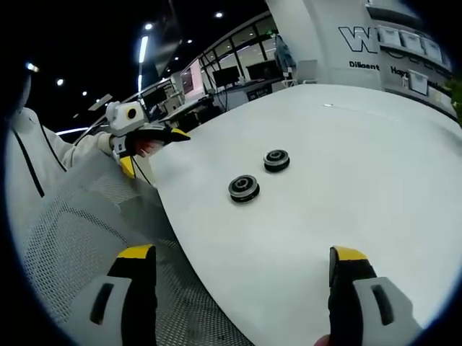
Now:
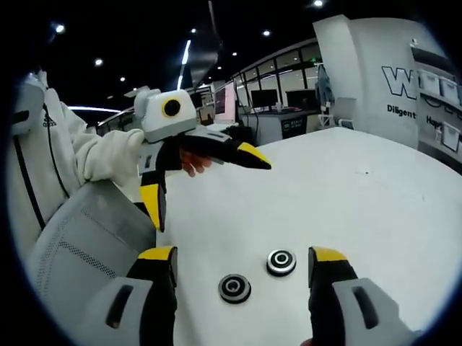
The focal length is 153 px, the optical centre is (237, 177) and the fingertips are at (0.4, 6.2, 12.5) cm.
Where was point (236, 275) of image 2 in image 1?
[243, 176]
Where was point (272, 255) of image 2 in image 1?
[267, 155]
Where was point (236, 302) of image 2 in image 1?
[247, 198]
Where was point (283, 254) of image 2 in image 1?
[276, 152]
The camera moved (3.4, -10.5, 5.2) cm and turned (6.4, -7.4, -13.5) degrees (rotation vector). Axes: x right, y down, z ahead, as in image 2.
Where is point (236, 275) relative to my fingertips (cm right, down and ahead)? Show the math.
Same point in image 1: (243, 176)
Lens distortion: too large to triangulate
Estimated depth ≈ 17.8 cm
Right of the camera ≈ -0.1 cm
Down from the camera ≈ 13.4 cm
Offset = (right, down, depth) - fingertips = (-0.1, 13.4, 17.8) - (0.4, 6.2, 12.5) = (-0.5, 7.2, 5.3) cm
Between the fingers? no
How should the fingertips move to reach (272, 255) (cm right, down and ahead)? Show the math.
Same point in image 1: (267, 155)
Lens distortion: too large to triangulate
Estimated depth ≈ 19.8 cm
Right of the camera ≈ 5.1 cm
Down from the camera ≈ 11.3 cm
Offset = (right, down, depth) - fingertips = (5.1, 11.3, 19.8) - (0.4, 6.2, 12.5) = (4.7, 5.1, 7.3) cm
Between the fingers? no
